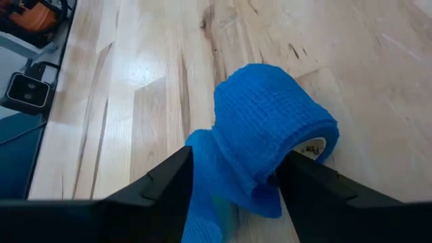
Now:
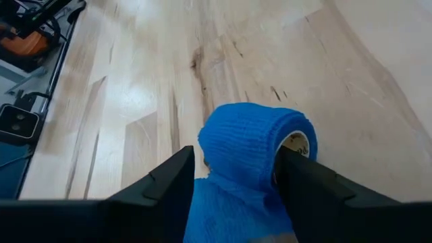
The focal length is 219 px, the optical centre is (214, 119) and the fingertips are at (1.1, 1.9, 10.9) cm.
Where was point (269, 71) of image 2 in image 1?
[287, 28]
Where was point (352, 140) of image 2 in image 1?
[380, 98]
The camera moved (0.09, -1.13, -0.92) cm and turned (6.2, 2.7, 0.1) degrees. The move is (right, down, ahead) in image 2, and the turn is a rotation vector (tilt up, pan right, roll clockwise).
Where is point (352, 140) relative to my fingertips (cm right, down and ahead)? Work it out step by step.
Same point in image 1: (380, 98)
Lens distortion: small
With the camera's turn undone = (380, 98) rotated by (-6.2, -2.7, -0.1) degrees = (364, 122)
Disparity in y = 122 − 140 = -18 px
Pixels from centre = 122 − 119 = 3 px
Depth = (focal length × move down − pixels from centre × move ahead) / disparity = (219 × (-1.13) − 3 × (-0.92)) / (-18) = (-247.47 − (-2.76)) / (-18) = -244.71 / (-18) = 13.6 cm
Right of the camera = (x − centre x) × depth / focal length = (352 − 214) × 13.6 / 219 = 8.6 cm
Down from the camera = (y − centre y) × depth / focal length = (140 − 119) × 13.6 / 219 = 1.3 cm
From the fingertips = (right, down, depth) − fingertips = (8.6, 1.3, 13.6) − (1.1, 1.9, 10.9) = (7.5, -0.6, 2.7) cm
Between the fingers? no
